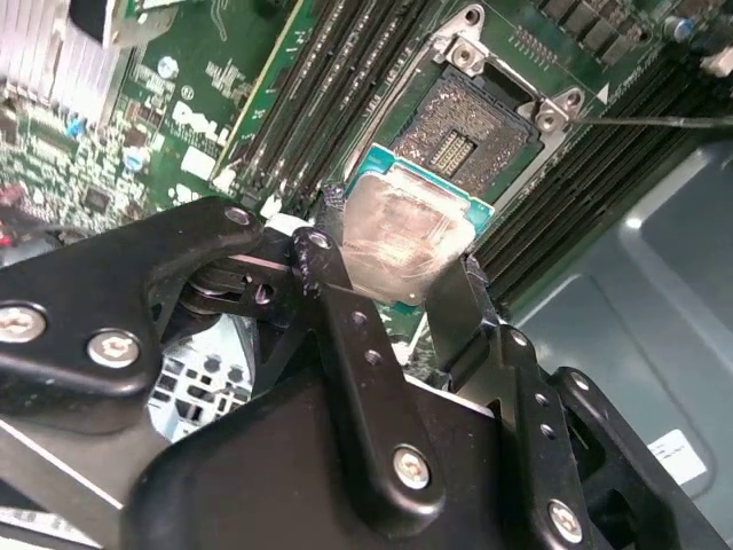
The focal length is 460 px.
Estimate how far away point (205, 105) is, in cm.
19.5
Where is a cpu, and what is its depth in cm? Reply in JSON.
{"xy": [403, 235], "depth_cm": 14.4}
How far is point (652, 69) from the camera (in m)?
0.183
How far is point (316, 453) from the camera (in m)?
0.065
